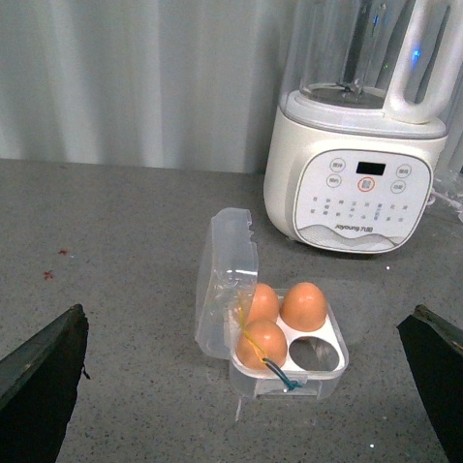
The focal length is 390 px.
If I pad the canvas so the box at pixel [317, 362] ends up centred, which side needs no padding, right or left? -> Left
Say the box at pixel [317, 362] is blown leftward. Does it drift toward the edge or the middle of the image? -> The middle
